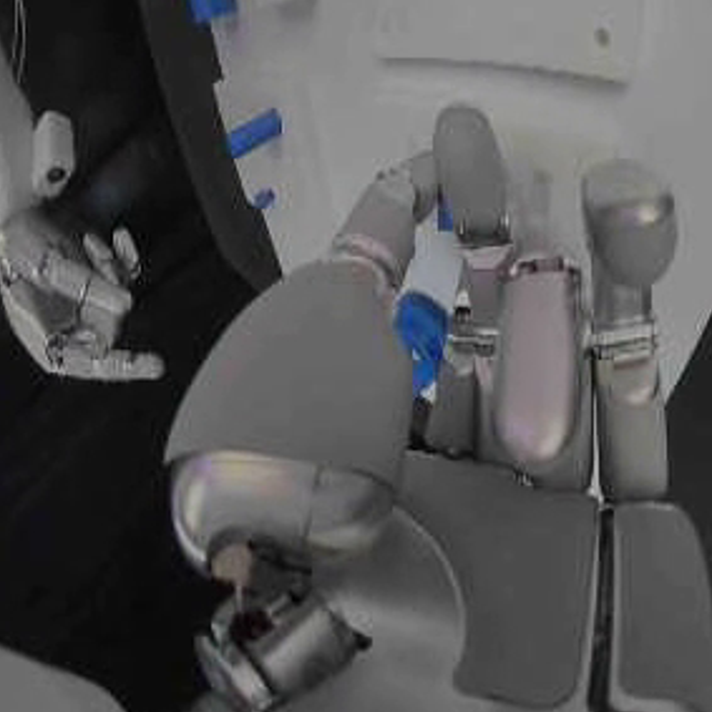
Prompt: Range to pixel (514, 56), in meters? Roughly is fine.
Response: The camera is 0.09 meters from pixel (514, 56).

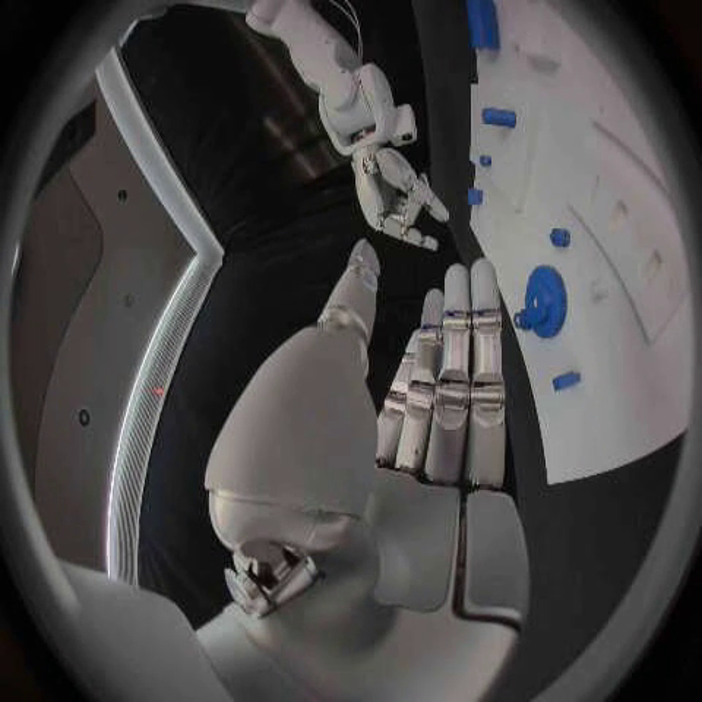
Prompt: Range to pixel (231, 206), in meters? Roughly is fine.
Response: The camera is 1.34 meters from pixel (231, 206).

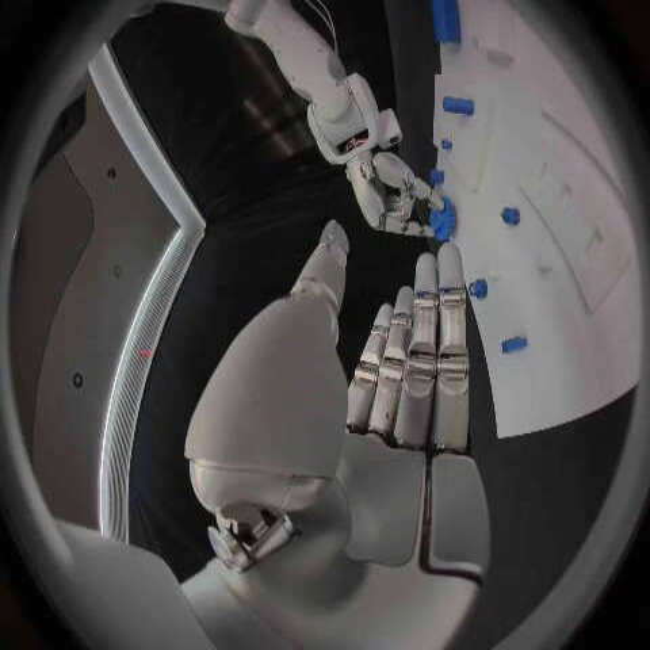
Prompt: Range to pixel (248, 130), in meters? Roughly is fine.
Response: The camera is 1.02 meters from pixel (248, 130).

